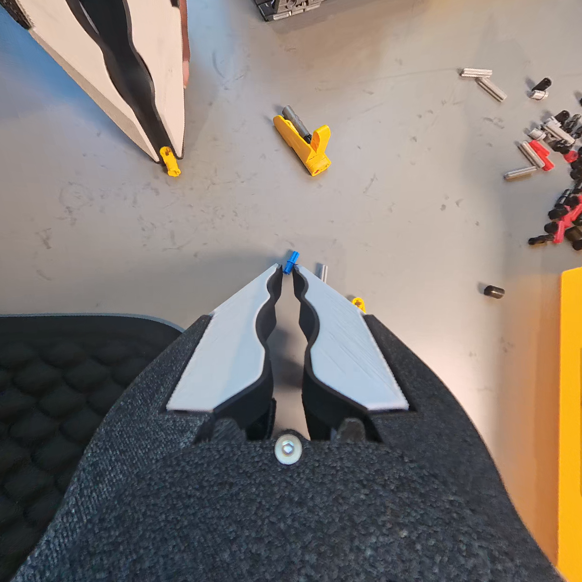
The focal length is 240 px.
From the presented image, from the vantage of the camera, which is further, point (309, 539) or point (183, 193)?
point (183, 193)

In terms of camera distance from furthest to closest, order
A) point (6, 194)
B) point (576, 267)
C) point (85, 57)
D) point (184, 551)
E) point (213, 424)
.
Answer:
1. point (576, 267)
2. point (6, 194)
3. point (85, 57)
4. point (213, 424)
5. point (184, 551)

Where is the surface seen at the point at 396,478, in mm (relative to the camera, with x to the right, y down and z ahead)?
(20, 36, 47)

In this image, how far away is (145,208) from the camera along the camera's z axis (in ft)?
0.499

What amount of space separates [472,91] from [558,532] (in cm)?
30.4

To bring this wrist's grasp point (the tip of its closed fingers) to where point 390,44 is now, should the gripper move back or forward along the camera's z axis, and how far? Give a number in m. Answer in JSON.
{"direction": "forward", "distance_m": 0.033}

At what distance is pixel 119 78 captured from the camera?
0.419 ft

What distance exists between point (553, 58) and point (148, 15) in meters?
0.300

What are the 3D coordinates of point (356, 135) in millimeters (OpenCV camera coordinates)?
(46, -111, 173)

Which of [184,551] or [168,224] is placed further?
[168,224]

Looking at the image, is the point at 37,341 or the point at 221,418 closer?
the point at 221,418

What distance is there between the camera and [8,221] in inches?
5.62

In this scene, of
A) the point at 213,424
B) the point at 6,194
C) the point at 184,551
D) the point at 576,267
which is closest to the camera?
the point at 184,551

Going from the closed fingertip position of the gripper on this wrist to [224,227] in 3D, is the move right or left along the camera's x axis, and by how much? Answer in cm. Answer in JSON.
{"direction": "left", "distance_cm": 4.3}

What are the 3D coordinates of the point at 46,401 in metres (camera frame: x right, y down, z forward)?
(-0.116, 0.052, 0.115)

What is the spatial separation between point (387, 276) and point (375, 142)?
0.097 m

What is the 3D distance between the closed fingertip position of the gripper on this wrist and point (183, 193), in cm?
8.4

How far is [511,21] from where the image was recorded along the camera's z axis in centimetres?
20.0

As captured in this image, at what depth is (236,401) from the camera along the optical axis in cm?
6.5

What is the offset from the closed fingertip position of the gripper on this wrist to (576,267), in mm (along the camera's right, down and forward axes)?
(207, -3, 24)

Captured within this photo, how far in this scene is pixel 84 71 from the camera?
0.382 feet

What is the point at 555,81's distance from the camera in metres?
0.196

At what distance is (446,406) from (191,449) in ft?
0.207

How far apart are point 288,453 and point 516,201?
0.232m

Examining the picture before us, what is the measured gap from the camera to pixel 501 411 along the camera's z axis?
0.158 metres

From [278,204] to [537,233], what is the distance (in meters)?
0.189

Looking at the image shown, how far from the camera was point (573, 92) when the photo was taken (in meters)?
0.197
